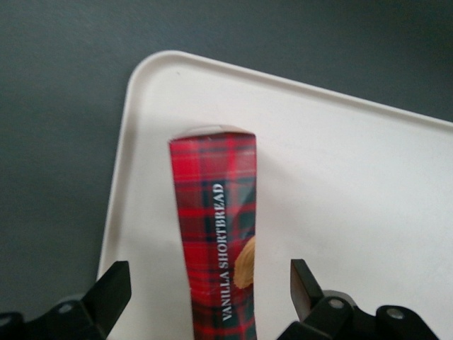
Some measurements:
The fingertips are 7.4 centimeters off the table.
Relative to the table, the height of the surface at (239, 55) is 0.0 centimeters.
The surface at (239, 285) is 10.5 centimeters above the table.
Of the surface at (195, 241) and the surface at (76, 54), the surface at (195, 241) is higher.
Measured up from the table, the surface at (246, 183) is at 10.1 centimeters.
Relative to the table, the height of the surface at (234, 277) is 10.6 centimeters.
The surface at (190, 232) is 10.4 centimeters above the table.
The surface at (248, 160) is 9.9 centimeters above the table.
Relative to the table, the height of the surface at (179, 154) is 10.4 centimeters.
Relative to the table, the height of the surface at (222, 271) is 10.7 centimeters.
